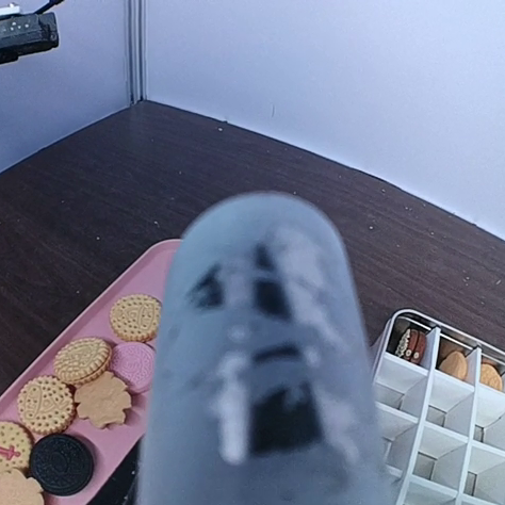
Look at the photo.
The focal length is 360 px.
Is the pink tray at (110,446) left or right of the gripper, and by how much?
My estimate is 0.084 m left.
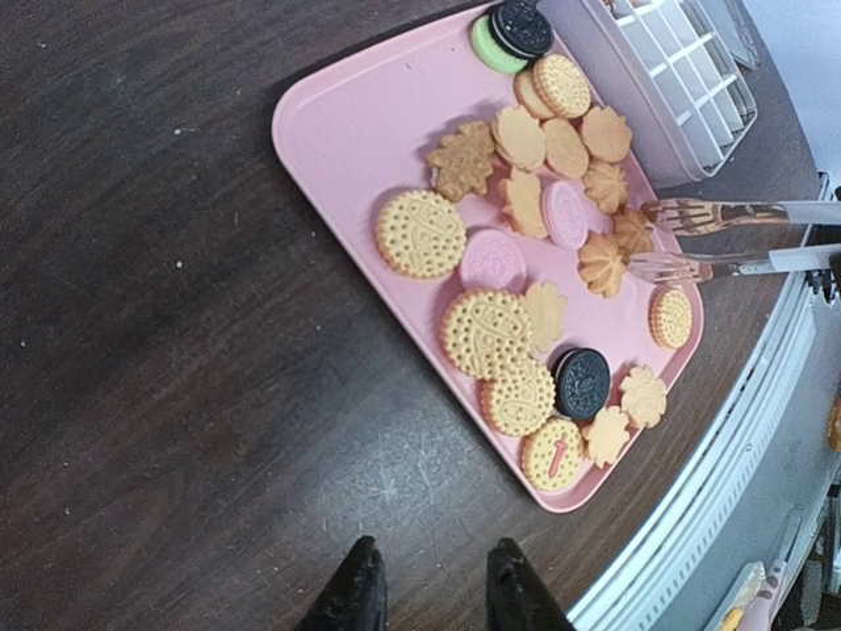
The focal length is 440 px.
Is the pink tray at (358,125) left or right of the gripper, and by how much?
My estimate is 0.042 m left.
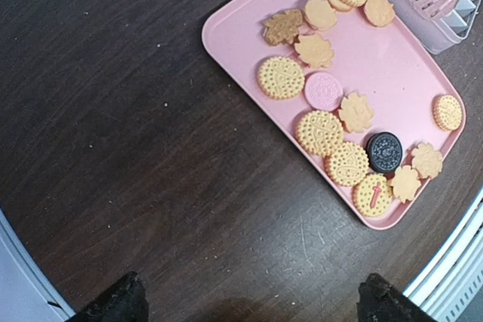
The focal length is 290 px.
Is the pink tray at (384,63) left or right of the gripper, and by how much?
My estimate is 0.159 m right.
